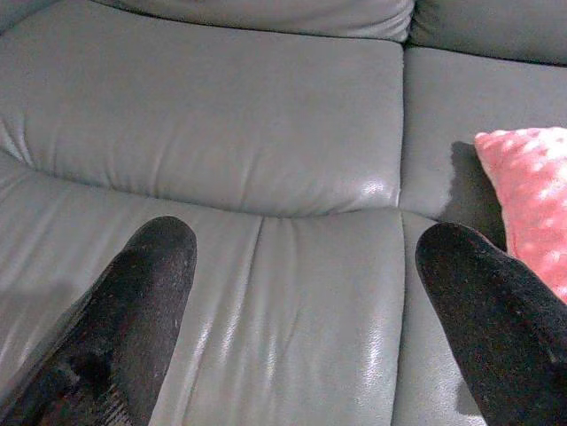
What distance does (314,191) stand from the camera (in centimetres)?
36.8

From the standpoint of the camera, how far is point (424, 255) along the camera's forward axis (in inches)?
4.00

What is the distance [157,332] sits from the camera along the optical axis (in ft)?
0.243

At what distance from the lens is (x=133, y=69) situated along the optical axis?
44.4 cm

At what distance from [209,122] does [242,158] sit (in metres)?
0.063

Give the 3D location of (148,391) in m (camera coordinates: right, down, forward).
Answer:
(-0.028, 0.035, 0.071)

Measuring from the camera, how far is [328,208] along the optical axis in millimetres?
365

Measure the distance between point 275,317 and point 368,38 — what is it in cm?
42.3

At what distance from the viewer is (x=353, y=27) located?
1.641 feet

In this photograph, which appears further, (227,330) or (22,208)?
(22,208)

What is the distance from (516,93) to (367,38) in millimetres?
213

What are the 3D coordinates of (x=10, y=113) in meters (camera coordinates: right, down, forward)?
(-0.321, -0.118, 0.407)

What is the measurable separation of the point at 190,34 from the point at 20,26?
23.5cm

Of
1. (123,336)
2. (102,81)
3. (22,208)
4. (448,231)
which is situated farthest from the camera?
(102,81)

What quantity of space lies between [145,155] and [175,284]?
0.334m

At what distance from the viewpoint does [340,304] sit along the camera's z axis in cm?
30.0

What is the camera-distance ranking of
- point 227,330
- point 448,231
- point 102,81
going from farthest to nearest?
point 102,81 → point 227,330 → point 448,231

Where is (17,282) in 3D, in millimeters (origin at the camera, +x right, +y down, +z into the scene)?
(-239, 59, 312)

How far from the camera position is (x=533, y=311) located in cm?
6.3

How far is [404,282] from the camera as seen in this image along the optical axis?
314 millimetres

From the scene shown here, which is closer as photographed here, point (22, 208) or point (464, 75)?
point (22, 208)

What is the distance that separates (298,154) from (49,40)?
38.3 cm

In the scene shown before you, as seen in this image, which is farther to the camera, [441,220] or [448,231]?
[441,220]
